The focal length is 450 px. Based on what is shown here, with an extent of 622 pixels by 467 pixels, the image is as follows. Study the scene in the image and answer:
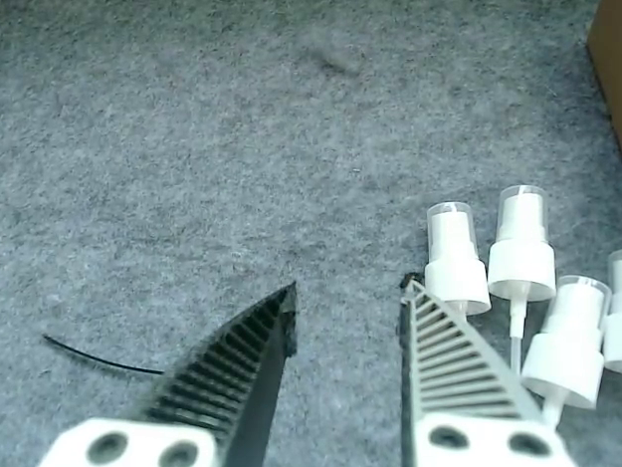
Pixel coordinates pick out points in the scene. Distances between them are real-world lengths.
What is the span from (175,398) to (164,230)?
142 millimetres

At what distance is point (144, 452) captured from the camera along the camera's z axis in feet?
0.228

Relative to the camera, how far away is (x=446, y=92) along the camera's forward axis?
0.219 m

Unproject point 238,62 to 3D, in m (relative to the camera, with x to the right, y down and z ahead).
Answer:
(-0.041, -0.096, 0.252)

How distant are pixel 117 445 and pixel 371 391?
0.375 ft

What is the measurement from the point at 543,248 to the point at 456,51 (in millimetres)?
117

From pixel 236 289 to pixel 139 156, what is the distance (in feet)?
0.313

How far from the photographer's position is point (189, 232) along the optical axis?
0.698ft

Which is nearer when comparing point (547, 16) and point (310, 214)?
point (310, 214)

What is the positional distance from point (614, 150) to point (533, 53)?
2.47 inches

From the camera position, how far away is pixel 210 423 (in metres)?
0.081

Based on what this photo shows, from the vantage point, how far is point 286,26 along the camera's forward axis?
256 millimetres

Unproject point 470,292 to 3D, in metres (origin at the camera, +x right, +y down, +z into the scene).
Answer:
(0.056, 0.021, 0.160)

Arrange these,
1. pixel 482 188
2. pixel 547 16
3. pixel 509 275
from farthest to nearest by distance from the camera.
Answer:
pixel 547 16 > pixel 482 188 > pixel 509 275

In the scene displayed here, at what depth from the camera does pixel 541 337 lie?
156 millimetres

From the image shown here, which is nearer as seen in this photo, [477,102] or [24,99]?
[477,102]

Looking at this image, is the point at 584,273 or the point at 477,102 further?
the point at 477,102

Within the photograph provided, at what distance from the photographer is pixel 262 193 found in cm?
21.4

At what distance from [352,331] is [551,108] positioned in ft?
0.446

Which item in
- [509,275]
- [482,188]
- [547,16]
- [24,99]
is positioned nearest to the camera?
[509,275]

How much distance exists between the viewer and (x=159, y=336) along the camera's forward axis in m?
0.194

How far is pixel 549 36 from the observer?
222 mm

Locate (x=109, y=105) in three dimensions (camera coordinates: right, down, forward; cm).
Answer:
(-11.4, -7.3, 25.6)
